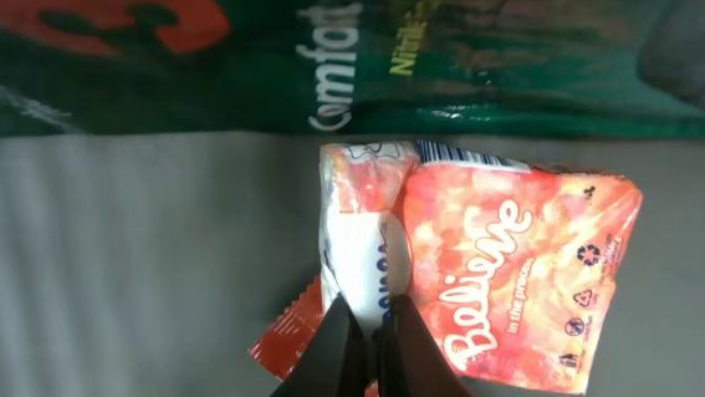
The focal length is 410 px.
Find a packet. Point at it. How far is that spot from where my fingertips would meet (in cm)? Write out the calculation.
Where the fingertips would meet: at (369, 317), depth ≈ 9.5 cm
Packet: at (504, 254), depth ≈ 8.8 cm
Ahead = object depth - fingertip depth = 8.8 - 9.5 = -0.7 cm
Right of the fingertips ≈ 2.9 cm
Down from the fingertips ≈ -1.6 cm
Straight-line distance = √(ahead² + right² + down²) = √((-0.7)² + 2.9² + (-1.6)²) = 3.4 cm
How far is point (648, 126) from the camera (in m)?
0.093
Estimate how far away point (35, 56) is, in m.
0.062
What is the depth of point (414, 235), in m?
0.088
